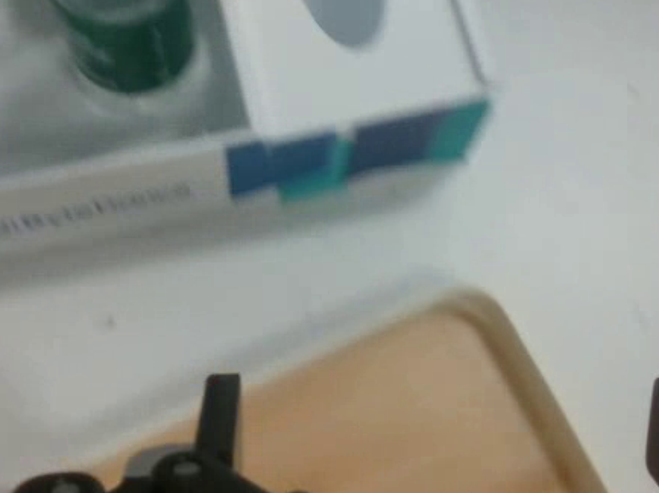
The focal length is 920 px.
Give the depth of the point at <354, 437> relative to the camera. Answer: about 417 millimetres
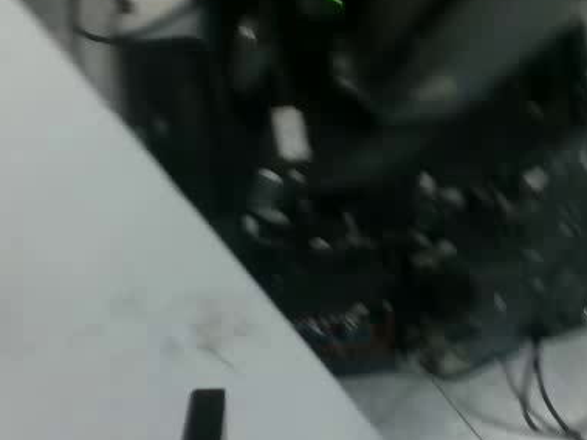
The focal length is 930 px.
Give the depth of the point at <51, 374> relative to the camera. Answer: about 451 millimetres
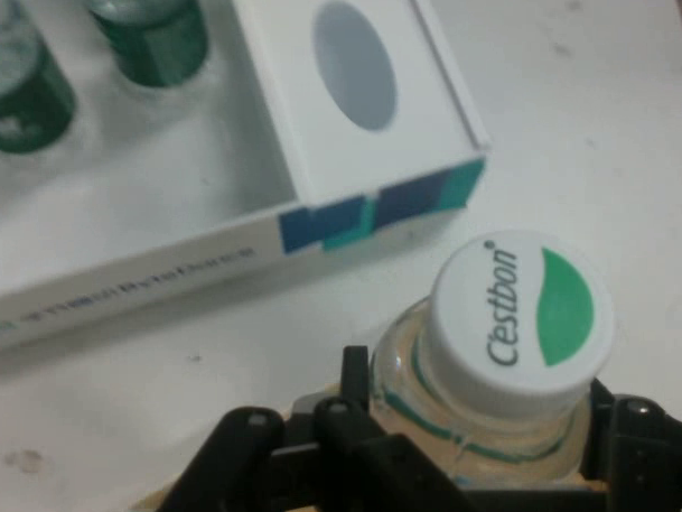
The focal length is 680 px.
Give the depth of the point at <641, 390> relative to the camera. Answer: about 399 millimetres
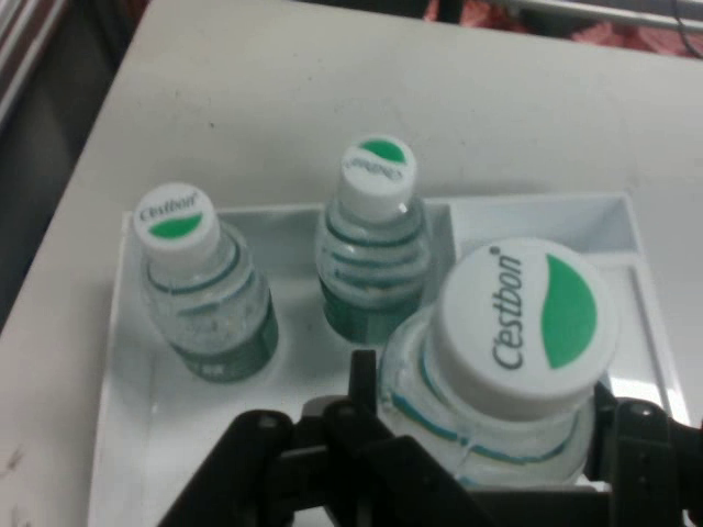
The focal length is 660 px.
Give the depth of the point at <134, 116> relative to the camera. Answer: about 519 millimetres
